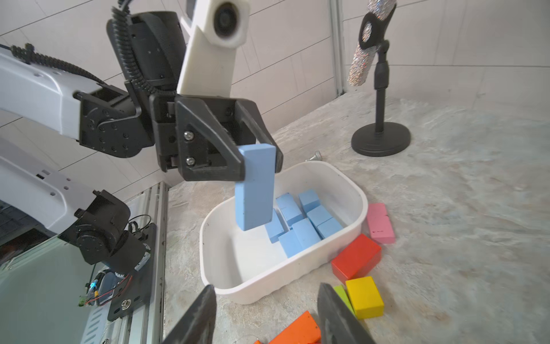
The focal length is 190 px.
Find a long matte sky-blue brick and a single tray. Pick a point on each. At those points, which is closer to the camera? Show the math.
Long matte sky-blue brick: at (254, 191), depth ≈ 15.0 cm
Single tray: at (296, 268), depth ≈ 25.1 cm
Comparison: 15.0 < 25.1
Answer: long matte sky-blue brick
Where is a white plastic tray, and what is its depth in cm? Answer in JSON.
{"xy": [362, 206], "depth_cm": 26.0}
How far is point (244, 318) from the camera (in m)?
0.267
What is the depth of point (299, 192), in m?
0.383
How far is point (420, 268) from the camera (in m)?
0.240
